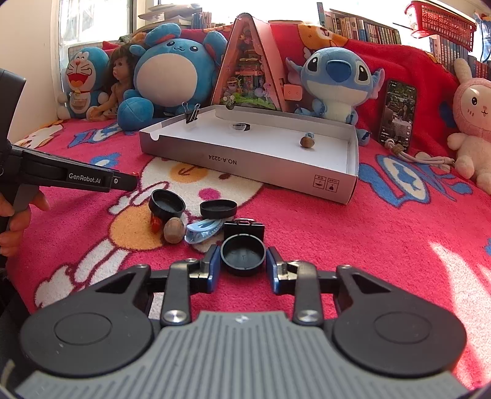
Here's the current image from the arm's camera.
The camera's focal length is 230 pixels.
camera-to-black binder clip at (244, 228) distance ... 0.182m
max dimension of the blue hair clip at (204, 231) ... 0.036m
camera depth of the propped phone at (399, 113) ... 0.391m
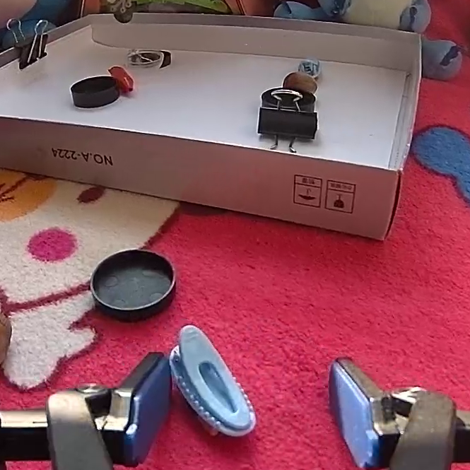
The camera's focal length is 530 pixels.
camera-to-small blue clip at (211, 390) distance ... 0.151m
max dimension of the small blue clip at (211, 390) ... 0.033m
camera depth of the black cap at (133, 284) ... 0.204m
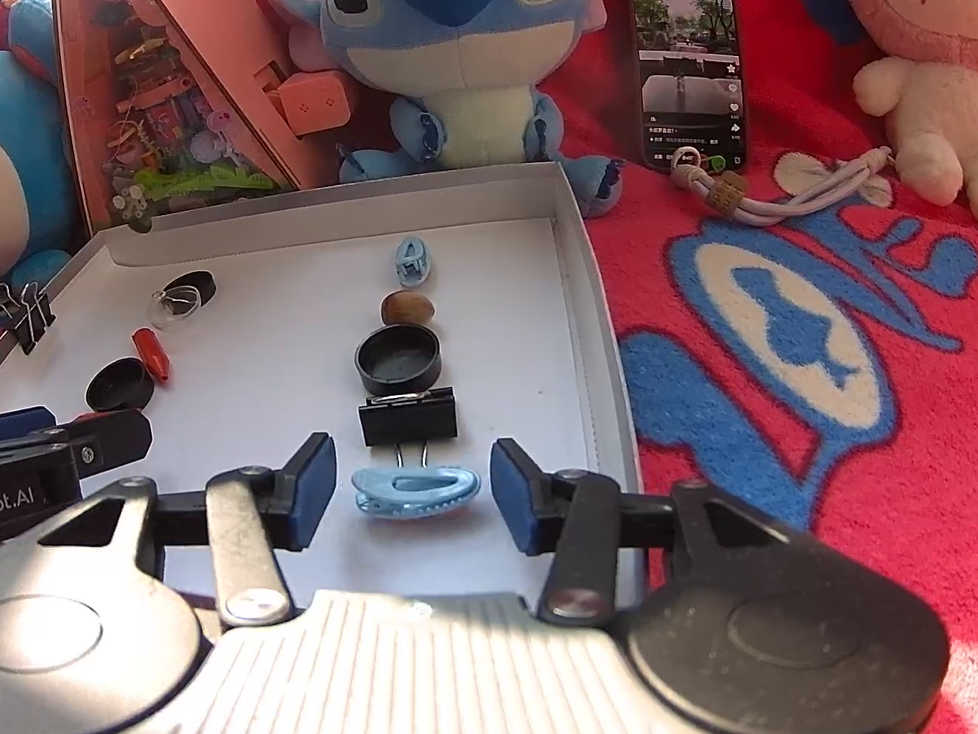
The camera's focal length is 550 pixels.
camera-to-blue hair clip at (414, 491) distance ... 0.162m
